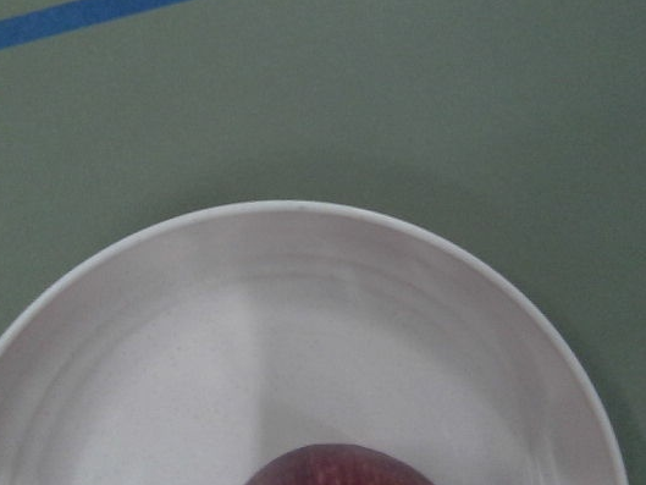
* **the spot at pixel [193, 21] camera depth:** 7.7 inches
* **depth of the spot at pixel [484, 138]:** 7.7 inches
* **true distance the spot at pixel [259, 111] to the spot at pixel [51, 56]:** 2.8 inches
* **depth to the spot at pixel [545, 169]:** 7.7 inches
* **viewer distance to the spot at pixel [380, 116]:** 7.7 inches
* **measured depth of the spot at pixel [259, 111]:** 7.6 inches
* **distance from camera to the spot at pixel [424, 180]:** 7.6 inches
